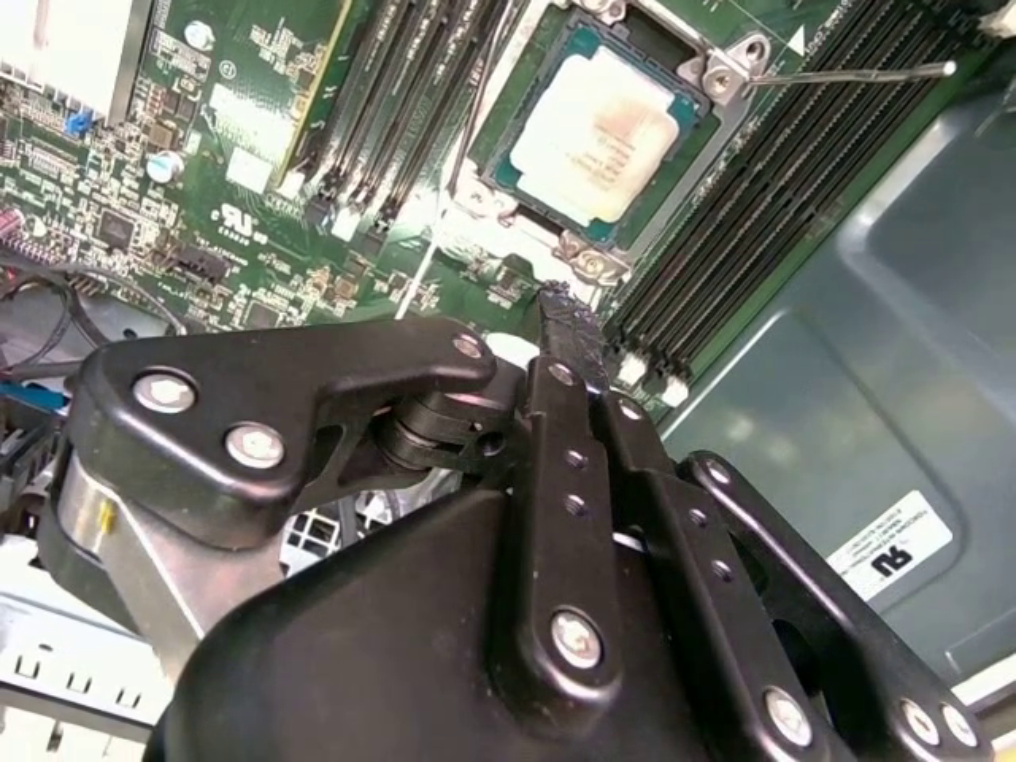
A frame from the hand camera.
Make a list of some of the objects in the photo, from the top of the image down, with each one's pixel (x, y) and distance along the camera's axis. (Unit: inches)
- black memory slot: [373, 42], 7.4 in
- black memory slot: [453, 43], 7.5 in
- black memory slot: [392, 67], 7.6 in
- black memory slot: [405, 86], 7.7 in
- black memory slot: [850, 107], 7.7 in
- black memory slot: [864, 119], 7.8 in
- metal CPU socket: [600, 123], 7.7 in
- green motherboard: [267, 162], 8.4 in
- black memory slot: [759, 167], 8.2 in
- black memory slot: [411, 167], 8.3 in
- black memory slot: [645, 294], 9.2 in

